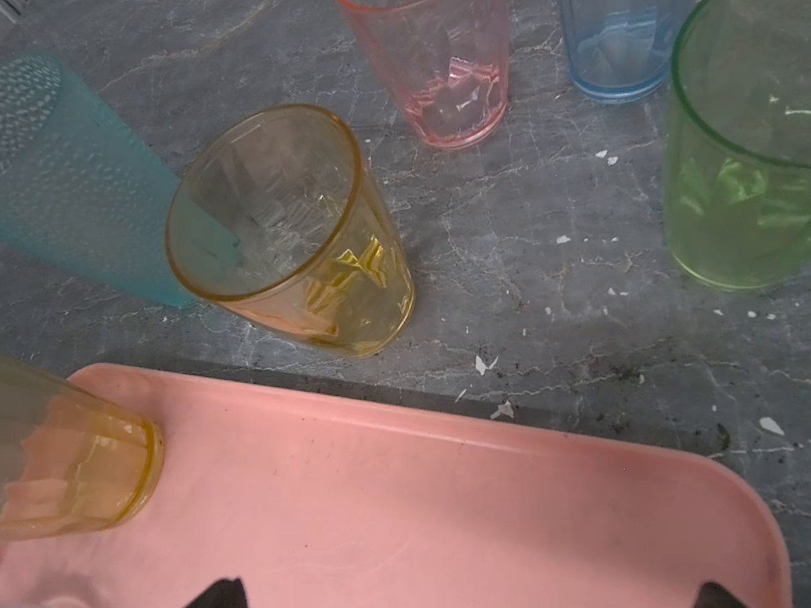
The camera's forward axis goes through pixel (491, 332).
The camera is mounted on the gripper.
Q1. In millimeters, what is the displacement from the camera's optical center to the teal tumbler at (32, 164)? Use the axes x forward, y left, z up.
A1. (184, 175, 67)

